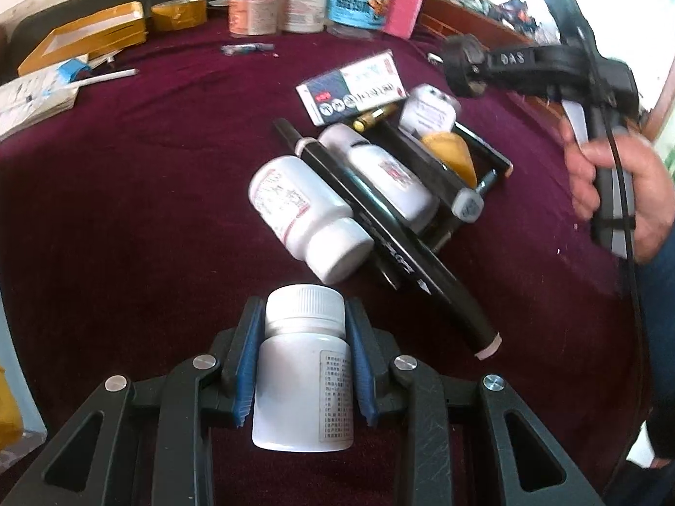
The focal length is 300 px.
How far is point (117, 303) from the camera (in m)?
0.12
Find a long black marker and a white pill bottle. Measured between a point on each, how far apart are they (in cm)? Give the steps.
Long black marker: at (413, 256), depth ≈ 12.7 cm
White pill bottle: at (302, 408), depth ≈ 8.0 cm
Offset in the image plane ≈ 6.5 cm
Depth offset = 12.7 − 8.0 = 4.7 cm
Distance = √(offset in the image plane² + depth offset²) = √(6.5² + 4.7²) = 8.0 cm
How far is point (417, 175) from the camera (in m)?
0.15
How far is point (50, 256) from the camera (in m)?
0.13
